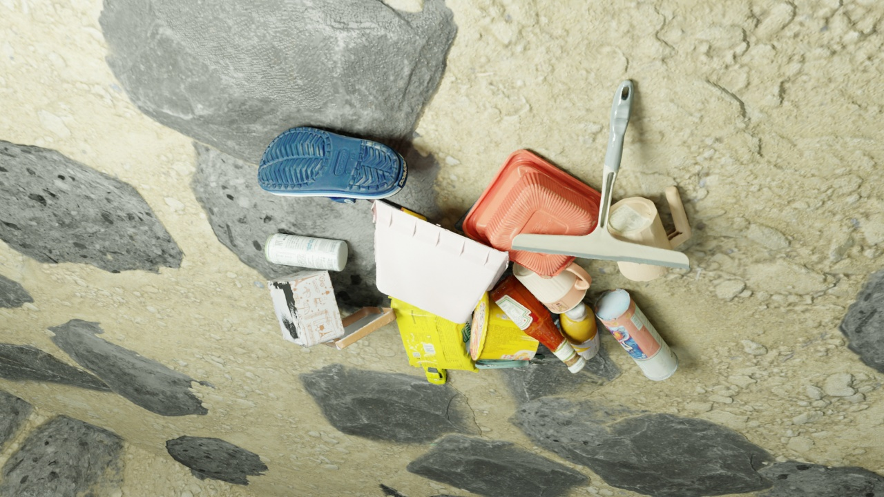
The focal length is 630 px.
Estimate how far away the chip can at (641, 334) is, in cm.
117.2
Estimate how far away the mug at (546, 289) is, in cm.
107.0
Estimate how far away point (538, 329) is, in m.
1.08
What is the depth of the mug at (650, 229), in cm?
95.1
